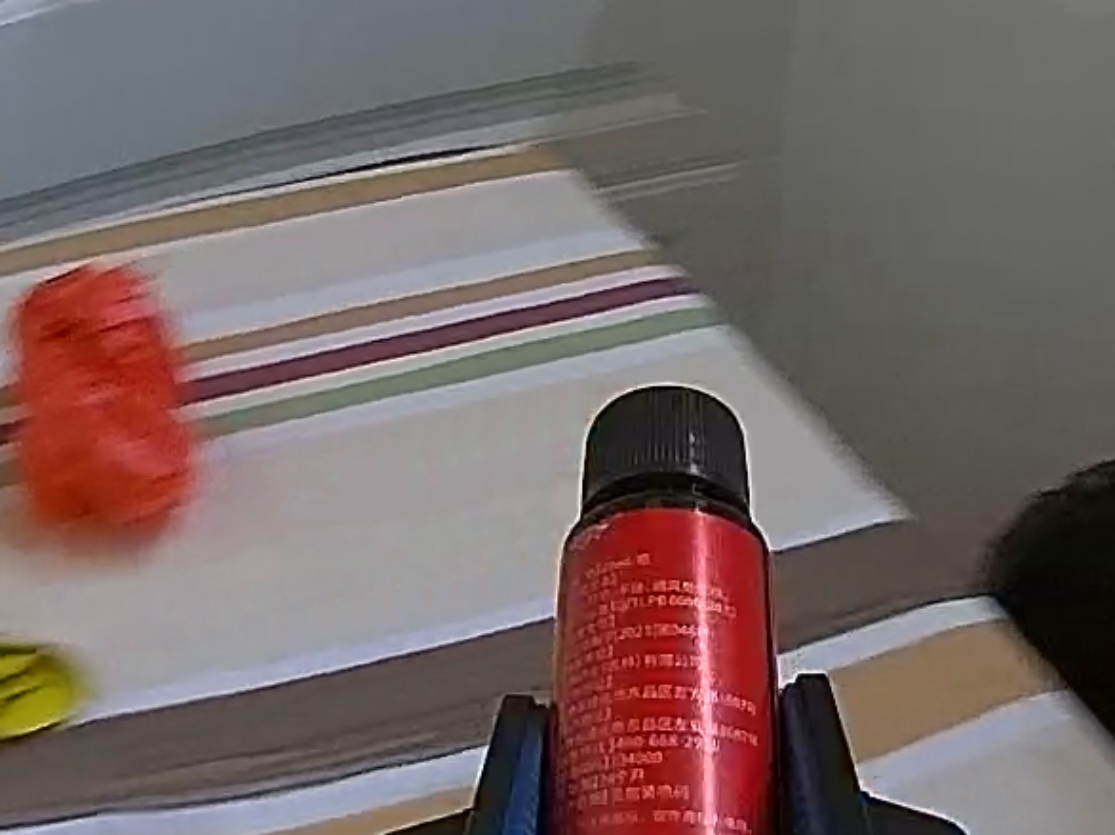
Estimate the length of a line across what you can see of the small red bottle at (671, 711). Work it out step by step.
True size ≈ 2.1 cm
Edge pixels: (554, 711), (773, 711)
Size in pixels = 773 − 554 = 219 px
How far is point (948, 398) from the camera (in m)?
0.818
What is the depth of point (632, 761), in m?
0.104
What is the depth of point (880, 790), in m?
0.216
